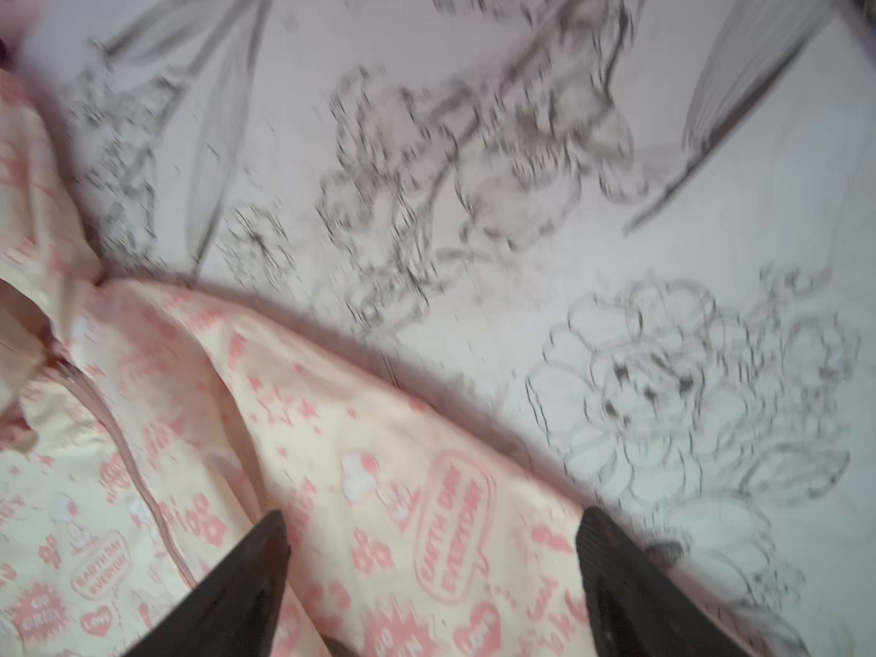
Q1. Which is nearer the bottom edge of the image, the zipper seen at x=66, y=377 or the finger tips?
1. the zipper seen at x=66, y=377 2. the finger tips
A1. 2

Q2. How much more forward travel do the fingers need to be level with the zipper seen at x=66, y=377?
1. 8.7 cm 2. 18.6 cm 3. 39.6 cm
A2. 2

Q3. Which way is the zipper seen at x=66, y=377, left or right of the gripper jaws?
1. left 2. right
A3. 1

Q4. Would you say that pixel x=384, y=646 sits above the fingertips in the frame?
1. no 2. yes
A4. 1

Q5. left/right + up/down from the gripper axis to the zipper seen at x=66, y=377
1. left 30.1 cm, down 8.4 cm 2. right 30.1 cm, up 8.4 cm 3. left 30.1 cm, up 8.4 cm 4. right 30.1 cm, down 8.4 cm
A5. 1

